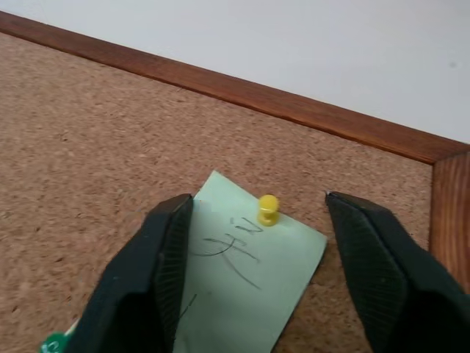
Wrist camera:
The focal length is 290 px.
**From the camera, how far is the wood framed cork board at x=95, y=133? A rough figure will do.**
13 cm

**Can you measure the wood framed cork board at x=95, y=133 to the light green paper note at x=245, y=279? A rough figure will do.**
9 cm

